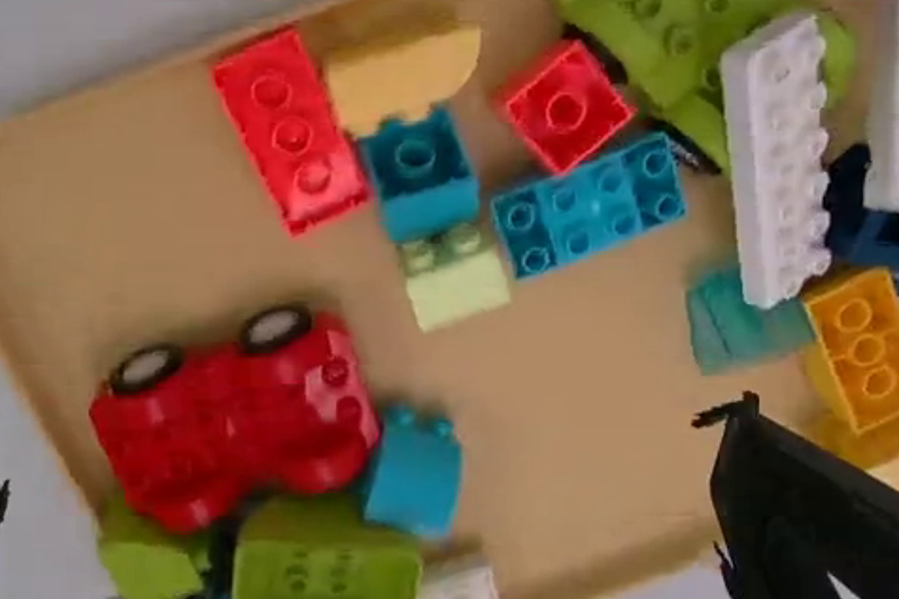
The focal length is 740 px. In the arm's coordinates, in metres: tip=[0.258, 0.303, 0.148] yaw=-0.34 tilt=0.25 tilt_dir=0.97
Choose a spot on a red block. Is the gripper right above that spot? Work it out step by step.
Red block: pixel (274, 97)
Going straight down, the gripper lands at: (323, 191)
Error right in the picture: about -0.016 m
Error up in the picture: about 0.033 m
Picture right, in the arm's axes = (cos(yaw), sin(yaw)) = (cos(-0.34), sin(-0.34)) = (0.943, -0.333)
Picture up, in the arm's axes = (-sin(yaw), cos(yaw)) = (0.333, 0.943)
Move = error right * picture right + error up * picture up = -0.016 * (0.943, -0.333) + 0.033 * (0.333, 0.943) = (-0.004, 0.036) m
Target = tip + move = (0.258, 0.303) + (-0.004, 0.036) = (0.254, 0.339) m
Length of the move = sqrt((-0.004)^2 + 0.036^2) = 0.036 m
Lined up (within 0.02 m)? 0.036 >= 0.02, so no
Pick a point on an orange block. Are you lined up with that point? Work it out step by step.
Orange block: pixel (862, 361)
Going straight down, the gripper lands at: (323, 191)
Error right in the picture: about 0.201 m
Error up in the picture: about -0.069 m
Picture right, in the arm's axes = (cos(yaw), sin(yaw)) = (cos(-0.34), sin(-0.34)) = (0.943, -0.333)
Picture up, in the arm's axes = (-sin(yaw), cos(yaw)) = (0.333, 0.943)
Move = error right * picture right + error up * picture up = 0.201 * (0.943, -0.333) + (-0.069) * (0.333, 0.943) = (0.167, -0.132) m
Target = tip + move = (0.258, 0.303) + (0.167, -0.132) = (0.425, 0.171) m
Length of the move = sqrt(0.167^2 + (-0.132)^2) = 0.213 m
Lined up (within 0.02 m)? 0.213 >= 0.02, so no
